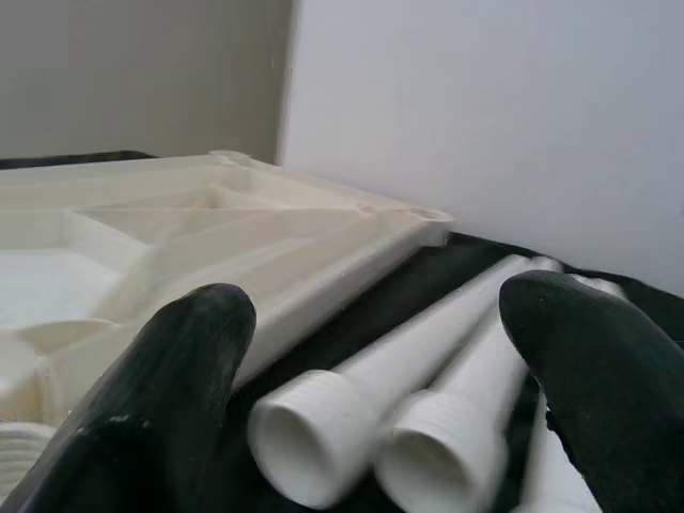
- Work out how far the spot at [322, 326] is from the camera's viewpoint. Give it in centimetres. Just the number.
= 29.1
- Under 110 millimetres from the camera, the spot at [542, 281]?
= yes
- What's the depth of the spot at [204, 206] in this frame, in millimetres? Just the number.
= 507
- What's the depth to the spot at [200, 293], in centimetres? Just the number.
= 8.8
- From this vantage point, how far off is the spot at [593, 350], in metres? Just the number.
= 0.069
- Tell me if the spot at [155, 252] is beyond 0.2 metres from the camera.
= yes
